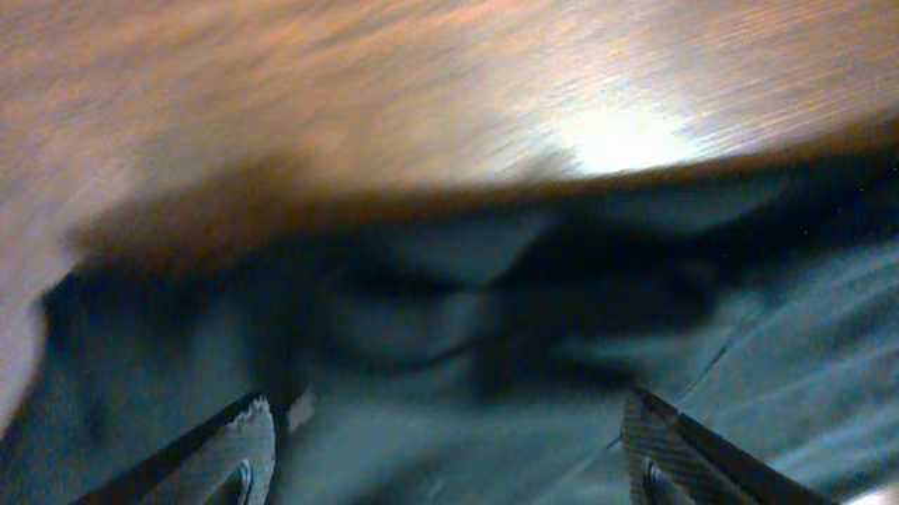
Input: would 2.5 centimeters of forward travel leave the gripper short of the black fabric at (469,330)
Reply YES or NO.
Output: YES.
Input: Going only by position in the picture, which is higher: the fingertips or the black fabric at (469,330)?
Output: The black fabric at (469,330).
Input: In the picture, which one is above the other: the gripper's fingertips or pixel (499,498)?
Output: The gripper's fingertips.
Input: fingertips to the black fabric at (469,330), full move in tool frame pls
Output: 0.7 centimeters right, then 2.2 centimeters down, then 6.0 centimeters forward.
